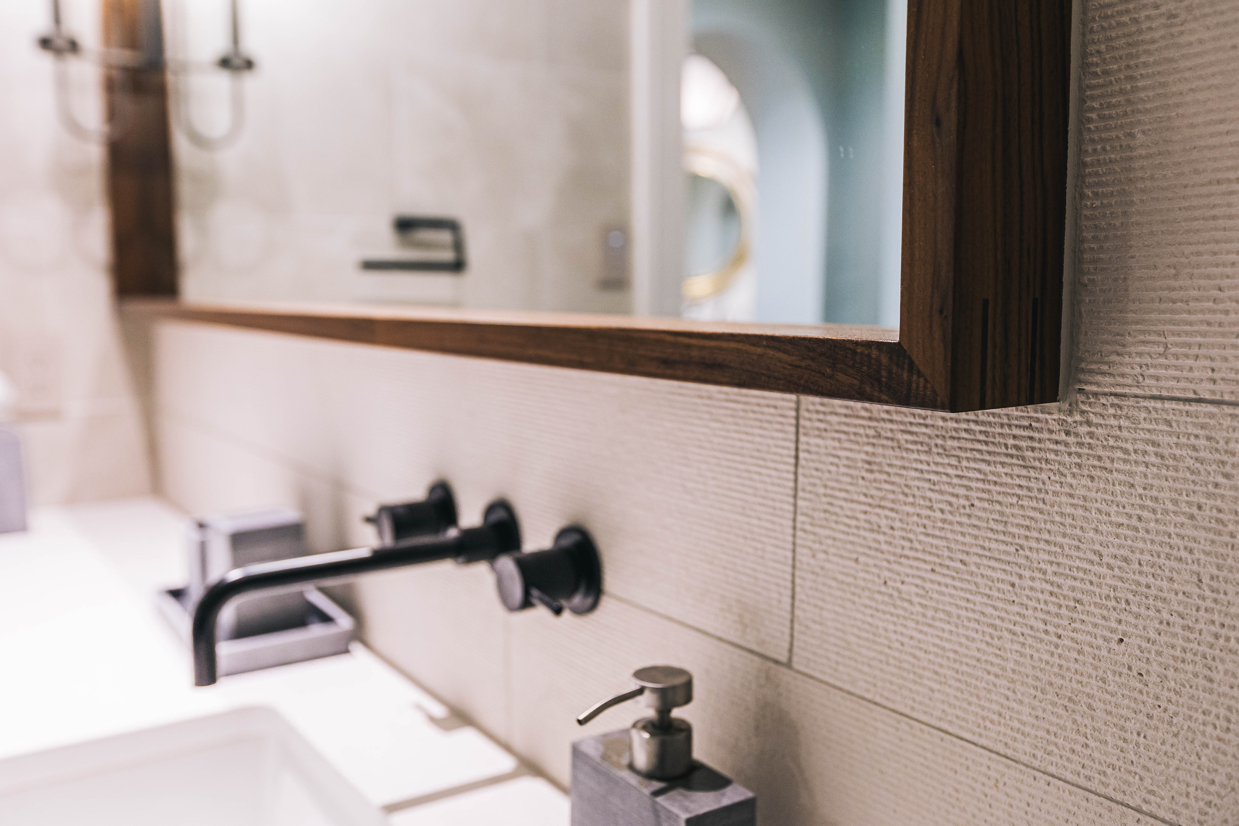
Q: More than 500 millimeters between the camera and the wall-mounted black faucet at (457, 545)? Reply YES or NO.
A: YES
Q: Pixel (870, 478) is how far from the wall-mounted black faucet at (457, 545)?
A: 281 millimeters
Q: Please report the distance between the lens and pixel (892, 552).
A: 567 millimeters
